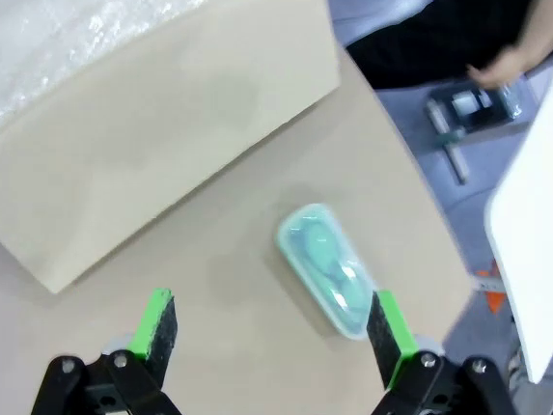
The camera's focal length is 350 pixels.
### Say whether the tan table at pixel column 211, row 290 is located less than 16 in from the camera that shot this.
yes

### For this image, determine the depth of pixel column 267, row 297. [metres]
0.342

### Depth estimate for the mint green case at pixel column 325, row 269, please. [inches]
14.1

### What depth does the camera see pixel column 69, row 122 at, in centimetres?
19.2

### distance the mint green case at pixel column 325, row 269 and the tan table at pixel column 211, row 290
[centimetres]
11.9

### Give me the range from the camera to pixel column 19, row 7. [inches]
9.3

